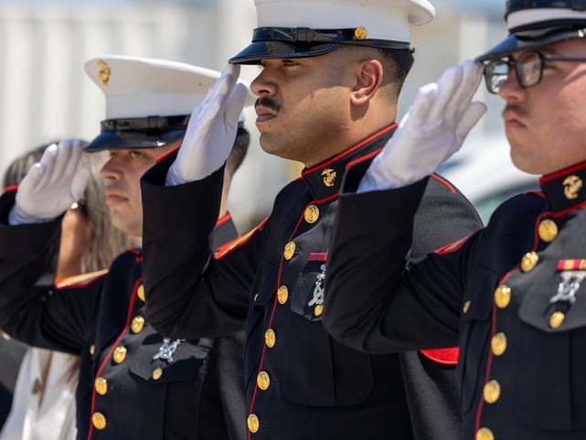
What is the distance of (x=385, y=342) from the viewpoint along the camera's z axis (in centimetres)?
468

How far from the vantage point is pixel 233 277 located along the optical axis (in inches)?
231

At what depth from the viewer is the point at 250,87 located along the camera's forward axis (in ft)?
17.7

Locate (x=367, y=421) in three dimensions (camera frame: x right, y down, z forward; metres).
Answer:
(0.15, 0.41, 5.05)

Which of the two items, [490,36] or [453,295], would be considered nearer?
[453,295]

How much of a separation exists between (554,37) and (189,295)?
1878 millimetres

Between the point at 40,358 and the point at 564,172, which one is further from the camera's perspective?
the point at 40,358

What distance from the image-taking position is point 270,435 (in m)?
5.15

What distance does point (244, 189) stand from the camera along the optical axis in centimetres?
2595

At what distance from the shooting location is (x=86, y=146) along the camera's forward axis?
6.84 m

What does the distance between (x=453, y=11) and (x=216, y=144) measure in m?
21.1

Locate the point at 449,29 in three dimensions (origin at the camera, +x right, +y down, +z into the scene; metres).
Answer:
(1.67, -2.03, 26.42)

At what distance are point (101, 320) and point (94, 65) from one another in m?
0.92

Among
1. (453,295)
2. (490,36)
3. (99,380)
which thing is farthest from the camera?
(490,36)

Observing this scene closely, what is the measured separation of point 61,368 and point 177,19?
19200 millimetres

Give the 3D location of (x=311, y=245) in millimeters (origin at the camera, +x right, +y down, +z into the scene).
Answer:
(39, 55, 5275)

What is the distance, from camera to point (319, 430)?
5.04 m

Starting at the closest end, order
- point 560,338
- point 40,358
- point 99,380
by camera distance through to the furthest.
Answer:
point 560,338 → point 99,380 → point 40,358

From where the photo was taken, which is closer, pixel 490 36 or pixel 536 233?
pixel 536 233

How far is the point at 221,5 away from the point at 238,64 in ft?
69.4

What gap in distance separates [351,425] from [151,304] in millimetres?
891

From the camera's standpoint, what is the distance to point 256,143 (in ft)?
81.9

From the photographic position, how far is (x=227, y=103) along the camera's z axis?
18.8 ft
